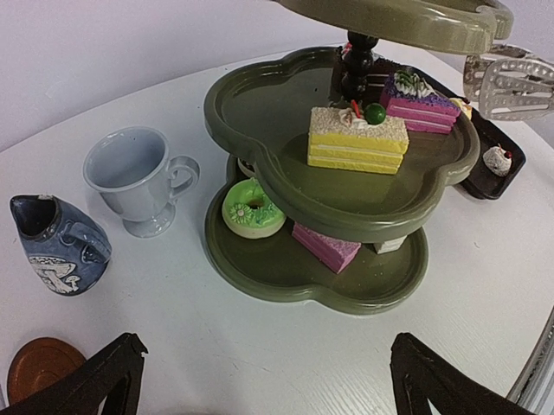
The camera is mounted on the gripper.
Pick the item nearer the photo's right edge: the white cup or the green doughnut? the green doughnut
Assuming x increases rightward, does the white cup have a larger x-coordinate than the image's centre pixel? no
